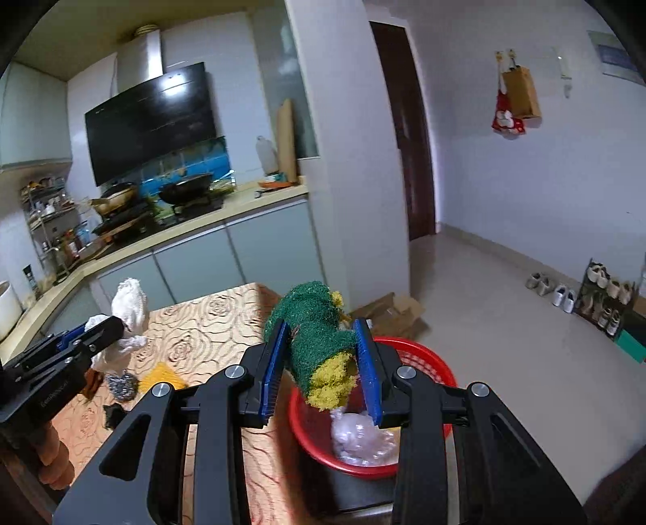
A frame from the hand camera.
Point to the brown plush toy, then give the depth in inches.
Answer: No brown plush toy in view, so I can't say.
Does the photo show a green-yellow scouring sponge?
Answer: Yep.
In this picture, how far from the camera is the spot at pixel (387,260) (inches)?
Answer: Maybe 41.0 inches.
